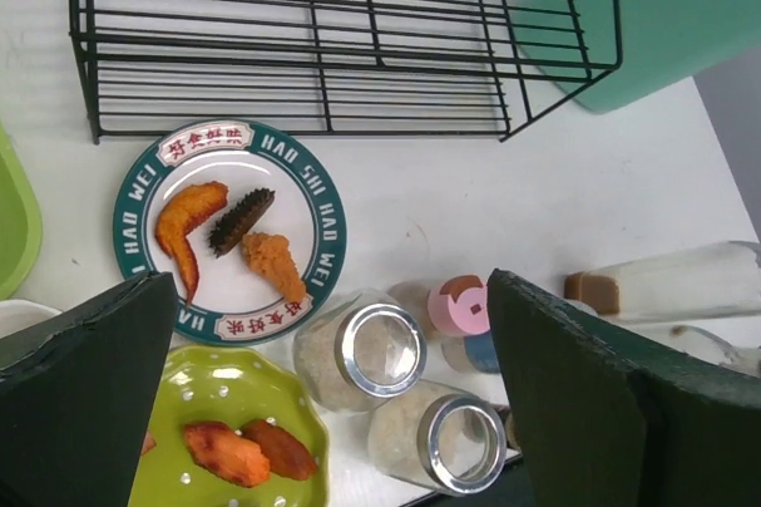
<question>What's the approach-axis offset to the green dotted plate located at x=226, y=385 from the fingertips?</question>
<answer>Something like 9.8 cm.</answer>
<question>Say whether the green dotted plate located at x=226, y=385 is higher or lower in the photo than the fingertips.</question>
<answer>The green dotted plate located at x=226, y=385 is lower in the photo.</answer>
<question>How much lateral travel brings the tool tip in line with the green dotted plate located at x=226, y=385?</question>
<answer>Probably 8.8 cm to the left.</answer>
